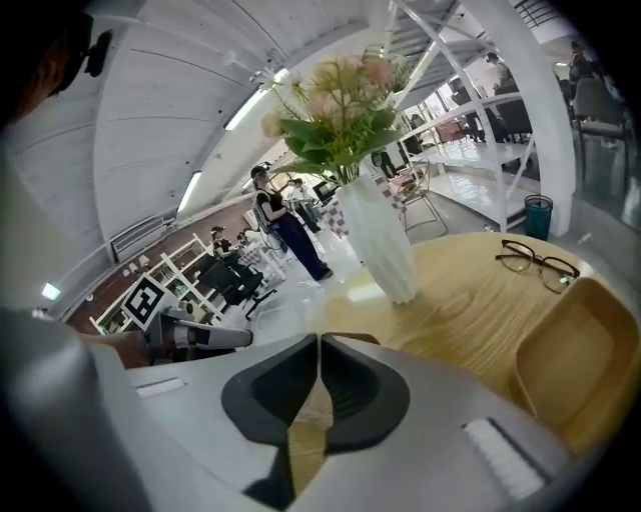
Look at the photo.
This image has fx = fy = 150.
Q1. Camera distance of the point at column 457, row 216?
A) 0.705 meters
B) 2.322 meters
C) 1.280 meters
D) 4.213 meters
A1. C) 1.280 meters

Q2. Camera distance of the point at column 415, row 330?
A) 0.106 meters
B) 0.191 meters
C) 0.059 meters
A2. B) 0.191 meters

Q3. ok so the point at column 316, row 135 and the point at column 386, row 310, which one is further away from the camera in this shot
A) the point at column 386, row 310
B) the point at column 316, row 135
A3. A) the point at column 386, row 310

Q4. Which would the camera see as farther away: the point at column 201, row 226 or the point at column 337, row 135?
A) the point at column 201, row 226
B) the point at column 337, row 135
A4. A) the point at column 201, row 226

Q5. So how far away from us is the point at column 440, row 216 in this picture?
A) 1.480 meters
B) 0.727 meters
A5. A) 1.480 meters

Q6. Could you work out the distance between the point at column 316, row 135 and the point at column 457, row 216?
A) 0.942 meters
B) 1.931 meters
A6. B) 1.931 meters

